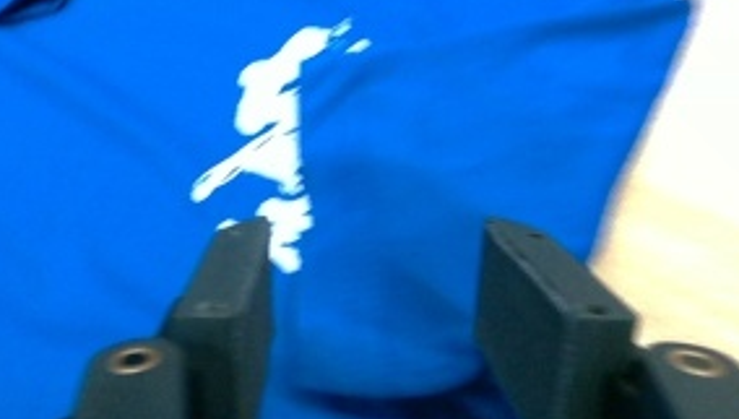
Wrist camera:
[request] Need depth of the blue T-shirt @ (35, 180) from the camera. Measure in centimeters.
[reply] I'd say 16.7 centimeters.
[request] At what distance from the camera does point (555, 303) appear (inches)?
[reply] About 2.9 inches from the camera.
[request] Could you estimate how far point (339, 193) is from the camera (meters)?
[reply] 0.151 meters.
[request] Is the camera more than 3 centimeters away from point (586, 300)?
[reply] yes
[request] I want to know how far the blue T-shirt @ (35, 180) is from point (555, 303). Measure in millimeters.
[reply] Around 159 millimeters.
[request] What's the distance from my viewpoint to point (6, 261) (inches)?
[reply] I'd say 5.9 inches.
